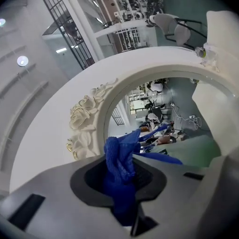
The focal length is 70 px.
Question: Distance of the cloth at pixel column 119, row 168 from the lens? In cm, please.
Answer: 8.1 centimeters

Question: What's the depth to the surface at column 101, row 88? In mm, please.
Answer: 202 millimeters

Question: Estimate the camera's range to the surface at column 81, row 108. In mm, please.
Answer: 155 millimeters

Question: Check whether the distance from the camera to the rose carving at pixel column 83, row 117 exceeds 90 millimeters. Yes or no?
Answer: yes

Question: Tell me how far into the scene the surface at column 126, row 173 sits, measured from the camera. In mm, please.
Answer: 76 millimeters

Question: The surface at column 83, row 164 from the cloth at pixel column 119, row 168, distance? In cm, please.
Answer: 4.5 centimeters

